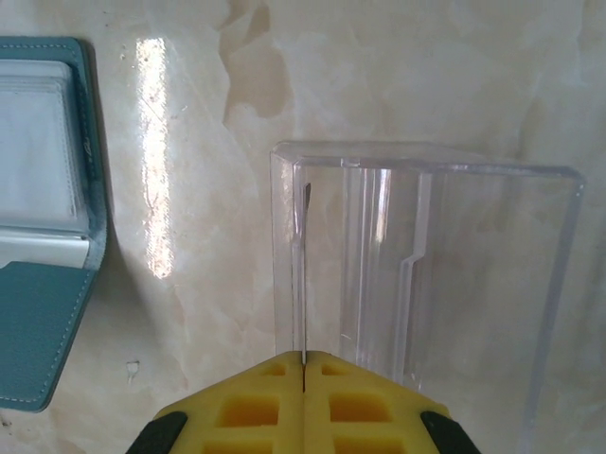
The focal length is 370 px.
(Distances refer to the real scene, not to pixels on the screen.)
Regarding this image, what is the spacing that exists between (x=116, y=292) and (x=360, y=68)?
0.151 meters

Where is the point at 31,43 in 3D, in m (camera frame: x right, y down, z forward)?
(-0.109, -0.076, 0.149)

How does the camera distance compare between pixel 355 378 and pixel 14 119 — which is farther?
pixel 14 119

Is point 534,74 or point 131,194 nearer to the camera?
point 534,74

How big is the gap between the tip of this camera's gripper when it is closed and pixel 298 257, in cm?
7.3

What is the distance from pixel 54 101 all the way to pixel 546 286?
0.695ft

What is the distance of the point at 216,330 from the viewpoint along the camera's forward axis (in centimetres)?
18.0

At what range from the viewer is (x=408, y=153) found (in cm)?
14.4

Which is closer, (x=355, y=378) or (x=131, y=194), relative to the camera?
(x=355, y=378)

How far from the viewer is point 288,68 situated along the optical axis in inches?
5.56

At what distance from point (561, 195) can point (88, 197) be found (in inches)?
7.66

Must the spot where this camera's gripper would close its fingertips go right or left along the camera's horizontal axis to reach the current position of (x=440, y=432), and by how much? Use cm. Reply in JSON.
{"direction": "right", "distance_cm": 2.1}

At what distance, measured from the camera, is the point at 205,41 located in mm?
143

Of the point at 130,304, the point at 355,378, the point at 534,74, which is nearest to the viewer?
the point at 355,378

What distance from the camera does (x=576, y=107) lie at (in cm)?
13.0

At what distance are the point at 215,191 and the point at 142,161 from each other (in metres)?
0.035

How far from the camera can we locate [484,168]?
141mm

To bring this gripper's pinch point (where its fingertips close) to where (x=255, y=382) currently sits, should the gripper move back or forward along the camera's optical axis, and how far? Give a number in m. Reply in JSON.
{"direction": "back", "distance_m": 0.019}

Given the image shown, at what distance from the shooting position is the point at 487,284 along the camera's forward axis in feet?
0.502

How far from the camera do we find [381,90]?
13.9 centimetres

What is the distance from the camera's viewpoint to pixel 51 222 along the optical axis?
0.164 m

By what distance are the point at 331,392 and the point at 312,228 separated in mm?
93

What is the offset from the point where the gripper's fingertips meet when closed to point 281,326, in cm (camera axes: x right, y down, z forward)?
(-1.1, 0.9, 8.0)

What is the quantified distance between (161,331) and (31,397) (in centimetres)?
5.7

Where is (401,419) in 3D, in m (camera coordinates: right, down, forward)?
(0.016, 0.031, 0.061)

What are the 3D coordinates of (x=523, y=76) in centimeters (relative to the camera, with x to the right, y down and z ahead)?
(7.8, -5.5, 13.0)

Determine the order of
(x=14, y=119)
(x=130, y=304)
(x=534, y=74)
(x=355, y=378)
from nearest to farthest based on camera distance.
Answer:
1. (x=355, y=378)
2. (x=534, y=74)
3. (x=14, y=119)
4. (x=130, y=304)
